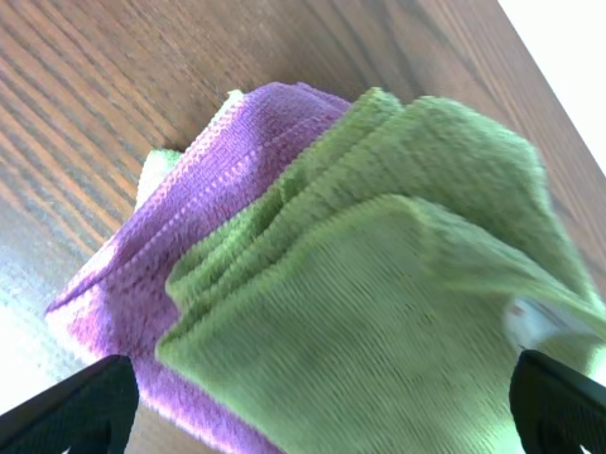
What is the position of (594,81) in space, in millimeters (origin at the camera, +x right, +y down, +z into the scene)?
(244, -122, 333)

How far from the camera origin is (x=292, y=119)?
14.5 centimetres

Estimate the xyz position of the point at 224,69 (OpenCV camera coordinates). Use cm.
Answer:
(-4.4, -8.8, 23.1)

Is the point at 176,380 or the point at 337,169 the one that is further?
the point at 176,380

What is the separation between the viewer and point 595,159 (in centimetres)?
37.2

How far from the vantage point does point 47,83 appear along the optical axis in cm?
19.8

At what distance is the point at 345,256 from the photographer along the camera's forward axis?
0.389 ft

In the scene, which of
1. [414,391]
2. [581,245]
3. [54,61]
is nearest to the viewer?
[414,391]

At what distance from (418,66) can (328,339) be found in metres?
0.233

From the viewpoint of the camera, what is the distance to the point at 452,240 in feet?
0.345

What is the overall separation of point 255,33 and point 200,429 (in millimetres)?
208

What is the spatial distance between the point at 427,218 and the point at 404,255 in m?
0.013

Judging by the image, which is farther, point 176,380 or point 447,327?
point 176,380

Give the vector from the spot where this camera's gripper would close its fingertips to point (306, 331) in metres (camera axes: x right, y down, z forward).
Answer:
(-0.001, -0.002, 0.029)

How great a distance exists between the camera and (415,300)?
0.117m

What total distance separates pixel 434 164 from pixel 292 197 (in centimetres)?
4.4

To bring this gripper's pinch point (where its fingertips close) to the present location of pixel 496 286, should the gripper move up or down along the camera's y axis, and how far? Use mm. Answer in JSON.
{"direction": "up", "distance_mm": 18}

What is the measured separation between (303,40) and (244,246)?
17.2cm

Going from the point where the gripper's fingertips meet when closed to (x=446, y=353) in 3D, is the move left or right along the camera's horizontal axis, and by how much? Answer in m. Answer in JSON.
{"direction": "right", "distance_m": 0.040}

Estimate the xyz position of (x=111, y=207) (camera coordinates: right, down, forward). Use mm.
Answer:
(-96, -10, 208)

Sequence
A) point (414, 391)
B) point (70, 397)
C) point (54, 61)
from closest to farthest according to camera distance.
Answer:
point (70, 397), point (414, 391), point (54, 61)

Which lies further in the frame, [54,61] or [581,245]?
[581,245]

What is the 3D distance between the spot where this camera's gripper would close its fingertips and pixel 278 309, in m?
0.032

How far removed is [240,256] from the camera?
5.06 inches

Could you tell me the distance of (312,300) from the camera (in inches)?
4.85

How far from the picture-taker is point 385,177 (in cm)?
11.4

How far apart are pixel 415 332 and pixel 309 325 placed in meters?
0.032
